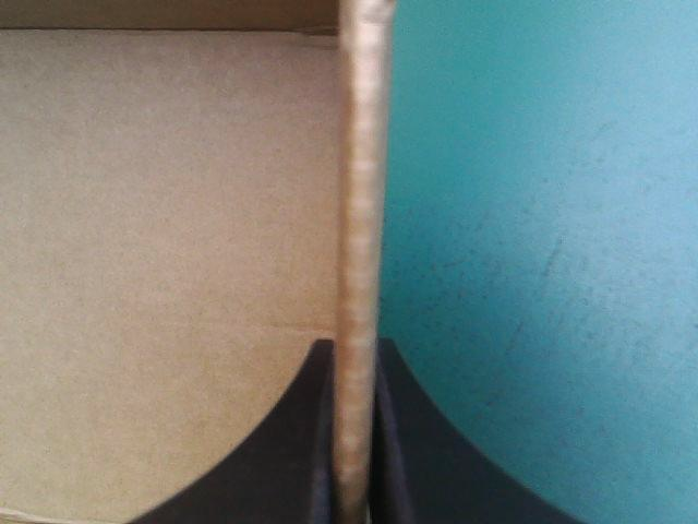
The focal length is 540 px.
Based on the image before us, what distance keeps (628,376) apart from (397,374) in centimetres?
23.8

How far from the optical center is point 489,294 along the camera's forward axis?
0.329m

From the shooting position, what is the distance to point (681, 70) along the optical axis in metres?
0.314

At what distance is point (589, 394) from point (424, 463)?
0.849 feet

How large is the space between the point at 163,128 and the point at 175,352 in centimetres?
7.0

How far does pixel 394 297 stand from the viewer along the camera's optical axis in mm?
355

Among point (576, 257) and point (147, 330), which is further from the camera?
point (576, 257)

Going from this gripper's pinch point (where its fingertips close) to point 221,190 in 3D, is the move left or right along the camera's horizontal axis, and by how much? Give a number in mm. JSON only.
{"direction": "left", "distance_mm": 39}

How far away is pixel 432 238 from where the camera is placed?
353 mm

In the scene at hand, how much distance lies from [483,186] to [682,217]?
110 mm

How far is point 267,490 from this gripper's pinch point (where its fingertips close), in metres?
0.058

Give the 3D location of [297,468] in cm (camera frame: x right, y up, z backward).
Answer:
(-0.7, -3.0, -7.1)

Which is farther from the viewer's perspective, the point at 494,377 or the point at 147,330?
the point at 494,377

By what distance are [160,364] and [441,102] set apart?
27.2cm

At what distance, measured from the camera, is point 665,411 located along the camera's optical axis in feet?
0.914

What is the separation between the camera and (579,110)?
0.333 meters

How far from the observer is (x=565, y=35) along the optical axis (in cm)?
34.9

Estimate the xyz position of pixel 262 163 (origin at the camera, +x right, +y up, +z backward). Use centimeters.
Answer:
(-2.5, 2.2, -15.8)

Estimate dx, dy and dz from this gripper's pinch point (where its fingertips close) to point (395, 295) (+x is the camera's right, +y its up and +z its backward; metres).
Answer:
(0.030, -0.007, -0.233)

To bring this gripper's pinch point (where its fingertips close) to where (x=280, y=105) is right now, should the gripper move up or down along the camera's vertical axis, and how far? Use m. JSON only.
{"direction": "up", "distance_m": 0.070}

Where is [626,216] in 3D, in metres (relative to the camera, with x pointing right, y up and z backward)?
(0.158, 0.011, -0.308)

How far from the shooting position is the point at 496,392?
1.033 ft

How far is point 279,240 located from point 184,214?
0.099 ft

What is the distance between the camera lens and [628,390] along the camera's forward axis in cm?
28.8

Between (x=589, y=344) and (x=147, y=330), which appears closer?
(x=147, y=330)
